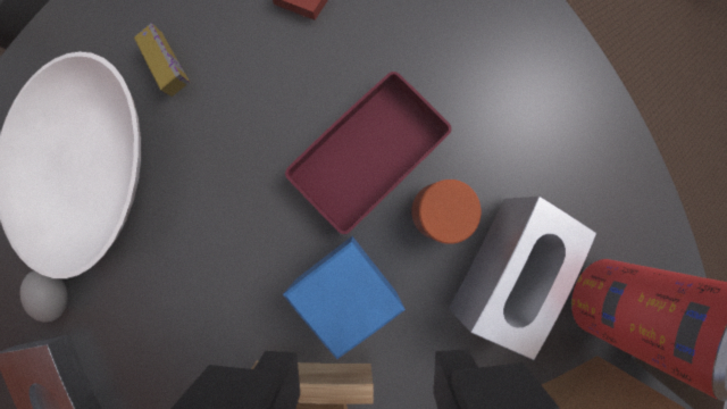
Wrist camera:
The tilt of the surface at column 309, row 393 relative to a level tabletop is 0 degrees.
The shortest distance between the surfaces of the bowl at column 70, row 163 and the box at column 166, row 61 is 2 cm.
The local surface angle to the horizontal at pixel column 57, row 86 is 51 degrees.
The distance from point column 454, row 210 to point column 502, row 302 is 5 cm.
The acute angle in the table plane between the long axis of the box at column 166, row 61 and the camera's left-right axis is 55 degrees.
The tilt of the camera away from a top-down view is 1 degree.
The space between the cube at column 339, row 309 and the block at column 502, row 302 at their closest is 4 cm.
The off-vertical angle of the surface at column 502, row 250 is 0 degrees.
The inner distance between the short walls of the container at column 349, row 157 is 8 cm.
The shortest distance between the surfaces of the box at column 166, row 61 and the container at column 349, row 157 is 9 cm.
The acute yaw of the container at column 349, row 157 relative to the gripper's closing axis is 43 degrees.
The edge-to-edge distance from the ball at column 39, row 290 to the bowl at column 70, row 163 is 1 cm.
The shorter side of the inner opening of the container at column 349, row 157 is 5 cm.
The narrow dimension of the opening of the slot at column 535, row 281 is 2 cm.
